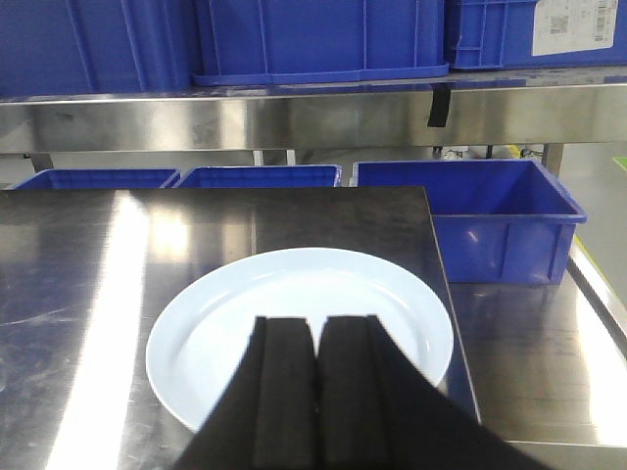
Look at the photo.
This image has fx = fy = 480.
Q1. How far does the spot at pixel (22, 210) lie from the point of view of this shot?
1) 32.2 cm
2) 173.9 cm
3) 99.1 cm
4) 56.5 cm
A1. 4

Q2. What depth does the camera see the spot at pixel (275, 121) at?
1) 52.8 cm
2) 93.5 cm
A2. 1

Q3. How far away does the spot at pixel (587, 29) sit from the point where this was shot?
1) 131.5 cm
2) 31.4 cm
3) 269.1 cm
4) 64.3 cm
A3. 4

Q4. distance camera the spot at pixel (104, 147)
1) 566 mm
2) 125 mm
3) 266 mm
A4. 1

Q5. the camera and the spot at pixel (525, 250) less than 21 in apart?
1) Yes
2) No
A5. 2

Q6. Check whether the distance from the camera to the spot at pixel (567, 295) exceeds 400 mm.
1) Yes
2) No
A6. 1

